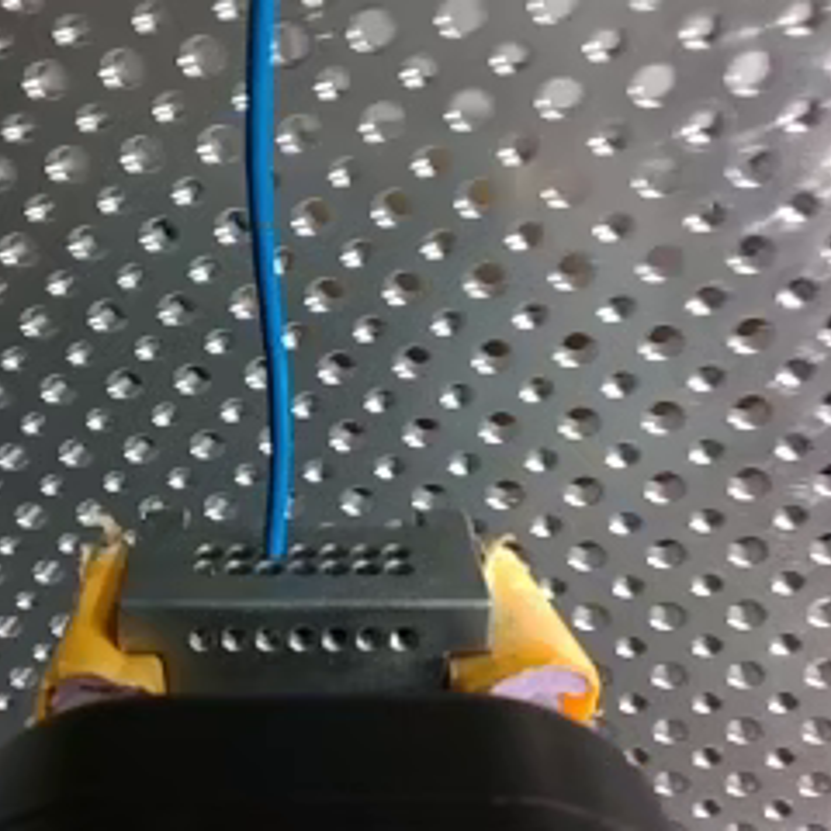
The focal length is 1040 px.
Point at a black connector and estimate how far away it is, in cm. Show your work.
Location: (302, 600)
Edge pixels: (119, 608), (485, 601)
Size in the image = sqrt((485 - 119)^2 + (608 - 601)^2) = 366 px
Physical size ≈ 4.0 cm
Depth = focal length * physical size / size in the image = 1040 * 4.0 / 366 = 11.4 cm
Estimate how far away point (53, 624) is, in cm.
33.4
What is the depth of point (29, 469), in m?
0.308
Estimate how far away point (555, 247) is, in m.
0.250
